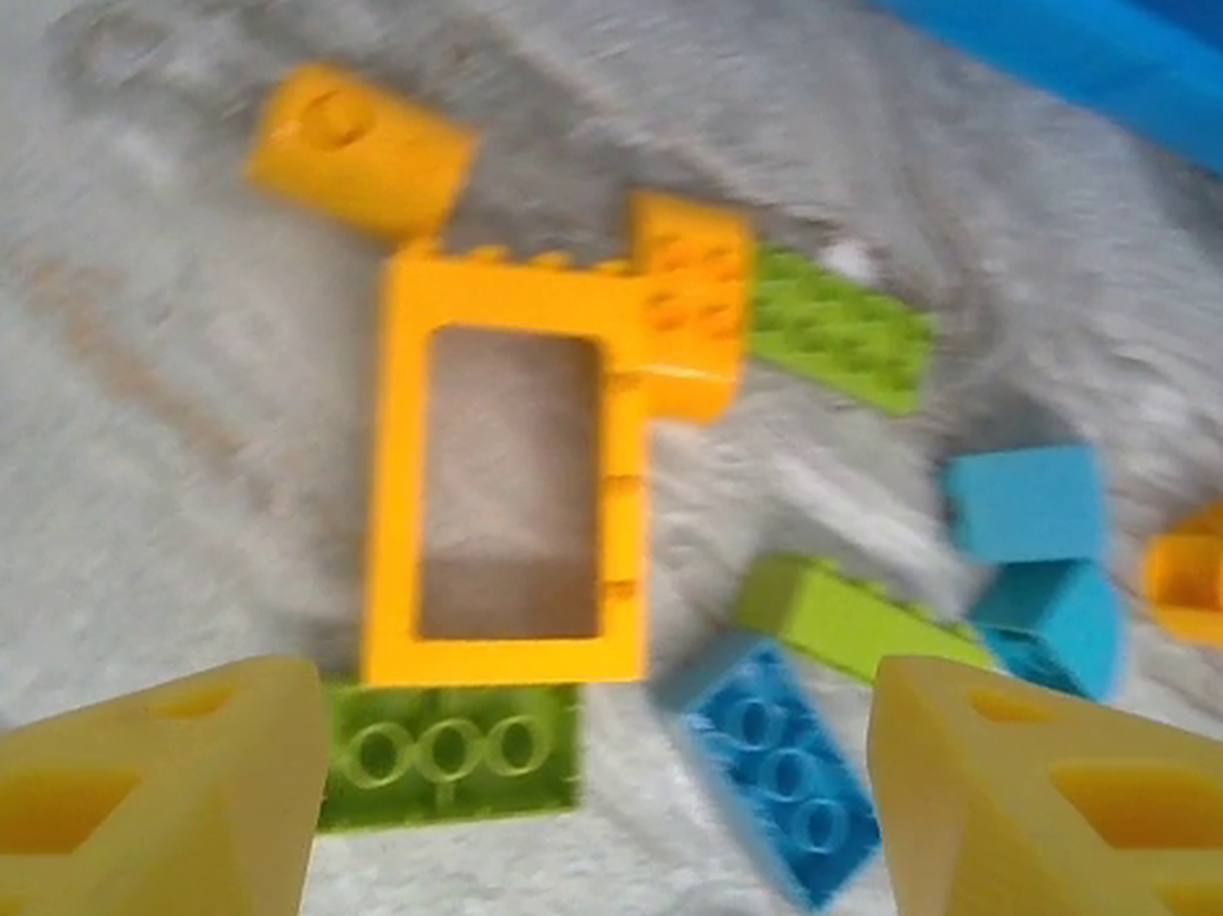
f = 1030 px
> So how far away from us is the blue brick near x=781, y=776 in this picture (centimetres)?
It's roughly 26.1 cm from the lens.
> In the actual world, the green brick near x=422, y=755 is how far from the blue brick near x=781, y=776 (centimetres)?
Roughly 9.5 cm.
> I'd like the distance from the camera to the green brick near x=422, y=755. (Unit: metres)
It's 0.228 m away.
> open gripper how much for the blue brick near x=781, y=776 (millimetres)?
Best guess: 32 mm.
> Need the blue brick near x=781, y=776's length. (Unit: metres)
around 0.068 m
